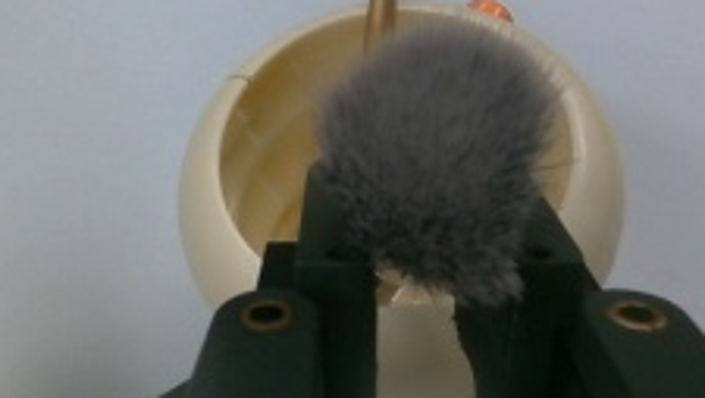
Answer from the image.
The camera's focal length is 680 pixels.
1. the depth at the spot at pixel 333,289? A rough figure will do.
8 centimeters
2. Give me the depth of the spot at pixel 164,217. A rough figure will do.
26 centimeters
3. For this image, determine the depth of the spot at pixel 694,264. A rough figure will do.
23 centimeters
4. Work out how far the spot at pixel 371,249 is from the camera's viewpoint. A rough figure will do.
8 centimeters
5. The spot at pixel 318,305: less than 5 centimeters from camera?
No
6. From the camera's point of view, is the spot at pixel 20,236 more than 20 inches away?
No
